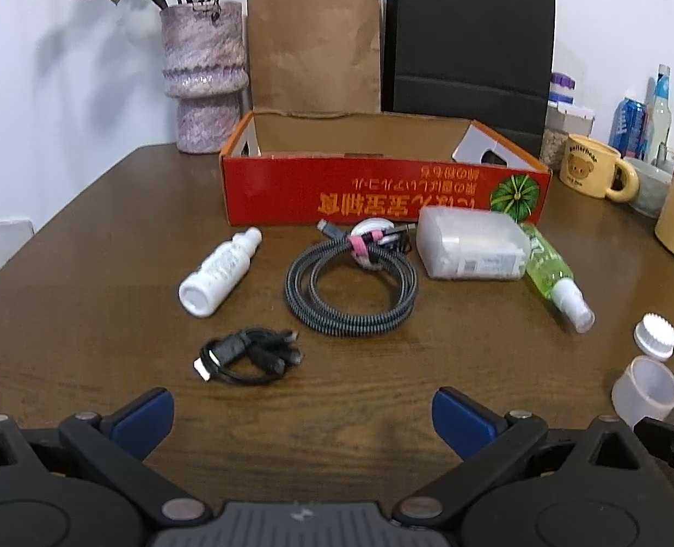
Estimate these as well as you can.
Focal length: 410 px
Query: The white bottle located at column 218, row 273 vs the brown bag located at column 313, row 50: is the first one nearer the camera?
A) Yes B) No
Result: A
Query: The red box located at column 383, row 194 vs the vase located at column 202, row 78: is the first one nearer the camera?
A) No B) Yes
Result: B
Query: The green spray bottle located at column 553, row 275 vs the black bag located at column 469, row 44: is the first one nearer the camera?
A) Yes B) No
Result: A
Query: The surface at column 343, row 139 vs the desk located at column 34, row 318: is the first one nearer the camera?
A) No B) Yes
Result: A
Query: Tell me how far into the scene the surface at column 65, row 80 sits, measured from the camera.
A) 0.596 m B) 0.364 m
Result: A
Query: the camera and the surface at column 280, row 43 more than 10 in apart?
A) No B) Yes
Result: B
